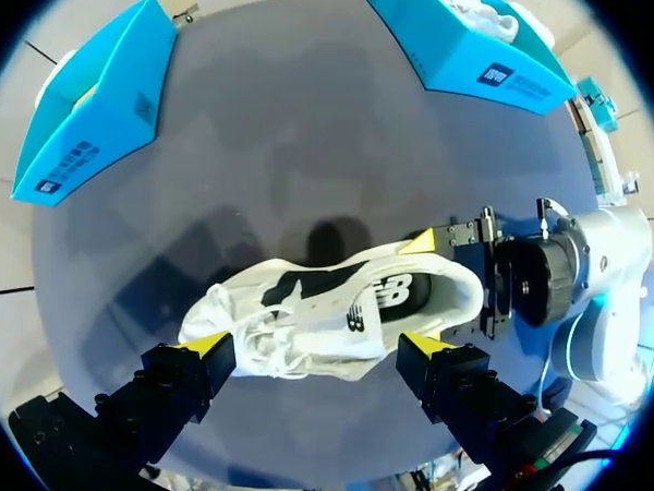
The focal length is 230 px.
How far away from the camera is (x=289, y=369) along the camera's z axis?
14.8cm

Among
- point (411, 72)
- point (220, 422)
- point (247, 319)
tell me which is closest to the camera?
point (247, 319)

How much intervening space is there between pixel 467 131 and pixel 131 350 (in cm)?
61.5

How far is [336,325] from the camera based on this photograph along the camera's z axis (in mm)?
147

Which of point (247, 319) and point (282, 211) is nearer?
point (247, 319)

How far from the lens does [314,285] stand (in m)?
0.180

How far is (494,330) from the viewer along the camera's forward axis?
0.568ft

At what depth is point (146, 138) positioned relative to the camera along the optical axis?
0.229m

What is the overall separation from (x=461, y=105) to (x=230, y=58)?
1.218 ft

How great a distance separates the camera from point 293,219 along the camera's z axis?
0.828 feet

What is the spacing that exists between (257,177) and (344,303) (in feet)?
0.591

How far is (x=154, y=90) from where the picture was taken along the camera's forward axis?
217 mm

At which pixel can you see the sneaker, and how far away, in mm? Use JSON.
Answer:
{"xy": [341, 308], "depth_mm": 149}

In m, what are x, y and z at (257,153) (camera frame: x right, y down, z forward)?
(-0.082, -0.110, 0.251)

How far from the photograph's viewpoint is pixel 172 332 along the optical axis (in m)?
0.240

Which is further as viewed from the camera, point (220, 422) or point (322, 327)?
point (220, 422)

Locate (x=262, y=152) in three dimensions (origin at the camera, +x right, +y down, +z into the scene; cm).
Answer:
(-7.6, -11.1, 25.1)

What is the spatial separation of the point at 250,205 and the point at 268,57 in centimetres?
23.9
